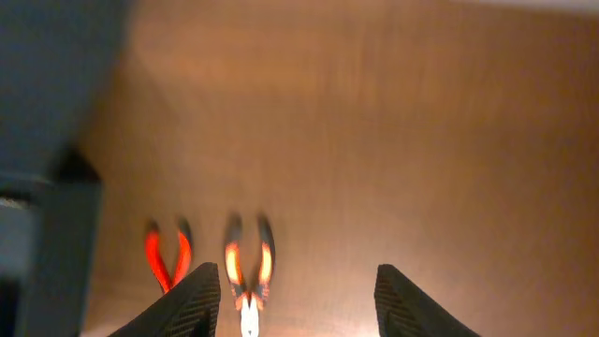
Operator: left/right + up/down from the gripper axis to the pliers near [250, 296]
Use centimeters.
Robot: 5.3 cm left, then 20.1 cm down
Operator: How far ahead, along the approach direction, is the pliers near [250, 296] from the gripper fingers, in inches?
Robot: ~7.0 in
